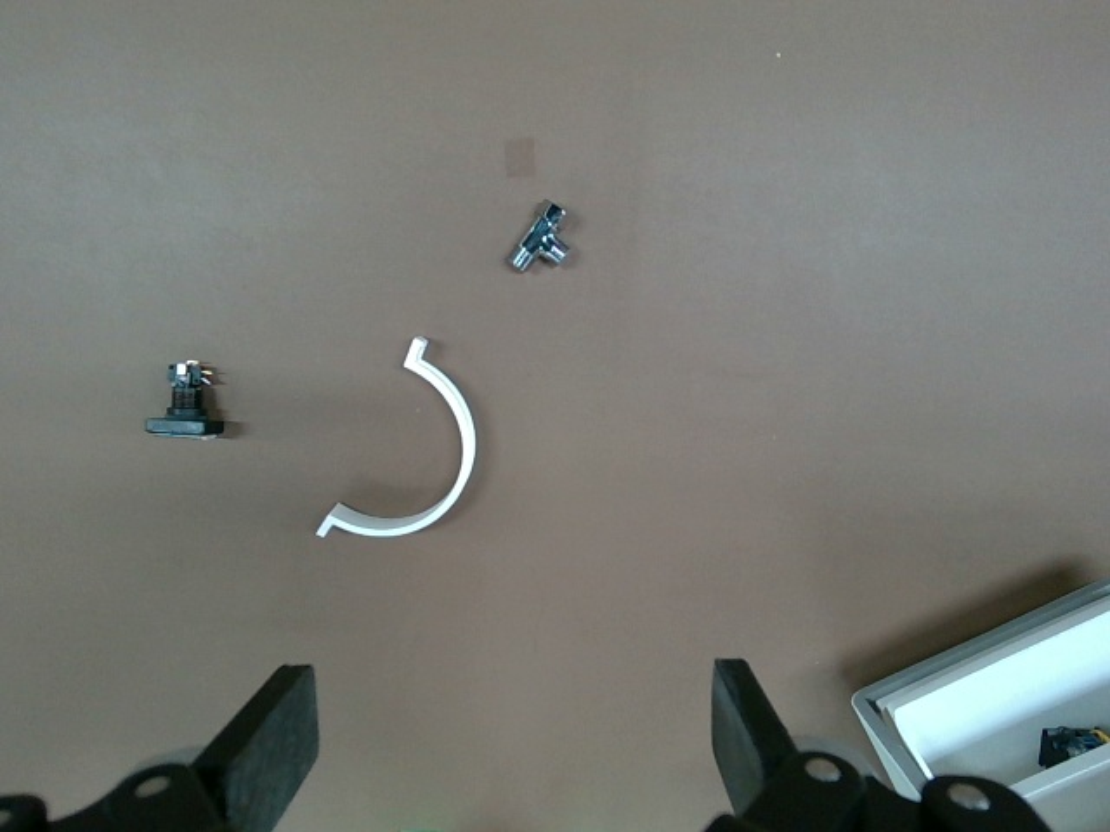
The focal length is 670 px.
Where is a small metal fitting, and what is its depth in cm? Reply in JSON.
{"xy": [541, 241], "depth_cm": 53.5}
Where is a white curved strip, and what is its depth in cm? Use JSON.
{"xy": [344, 519], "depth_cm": 58.5}
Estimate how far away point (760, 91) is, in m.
0.524
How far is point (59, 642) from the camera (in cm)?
62.7
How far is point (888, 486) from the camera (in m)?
0.588
